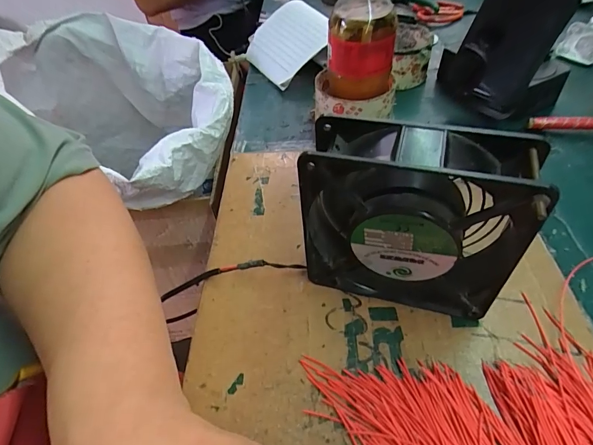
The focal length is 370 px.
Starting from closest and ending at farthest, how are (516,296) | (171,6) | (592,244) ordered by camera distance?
(516,296), (592,244), (171,6)

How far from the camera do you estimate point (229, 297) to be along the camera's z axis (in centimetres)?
27.4

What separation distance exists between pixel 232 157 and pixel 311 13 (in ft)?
0.860

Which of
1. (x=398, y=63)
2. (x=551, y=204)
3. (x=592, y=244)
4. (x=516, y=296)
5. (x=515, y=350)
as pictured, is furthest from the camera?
(x=398, y=63)

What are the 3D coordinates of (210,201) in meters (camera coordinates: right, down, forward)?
(-0.108, -0.026, 0.462)

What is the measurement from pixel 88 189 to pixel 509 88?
38.7 cm

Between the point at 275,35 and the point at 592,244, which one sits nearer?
the point at 592,244

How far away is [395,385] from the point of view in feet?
0.721

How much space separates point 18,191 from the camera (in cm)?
22.4

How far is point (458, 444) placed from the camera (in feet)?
0.646

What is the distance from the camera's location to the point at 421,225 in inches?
7.72

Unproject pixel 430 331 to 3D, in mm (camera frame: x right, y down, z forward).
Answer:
(89, 72, 245)

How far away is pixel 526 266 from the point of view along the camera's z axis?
0.270m

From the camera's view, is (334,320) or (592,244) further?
(592,244)

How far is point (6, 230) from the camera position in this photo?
0.222 m

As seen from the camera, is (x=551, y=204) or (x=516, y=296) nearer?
(x=551, y=204)

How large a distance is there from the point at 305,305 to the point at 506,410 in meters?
0.134

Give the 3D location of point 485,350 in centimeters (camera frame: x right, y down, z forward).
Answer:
(11.9, 8.1, 23.3)

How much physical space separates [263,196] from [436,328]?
18.3cm

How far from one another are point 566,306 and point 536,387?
0.222 ft

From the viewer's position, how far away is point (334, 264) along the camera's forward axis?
0.254 meters

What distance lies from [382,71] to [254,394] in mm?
290

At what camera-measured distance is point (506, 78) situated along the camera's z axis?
14.25 inches
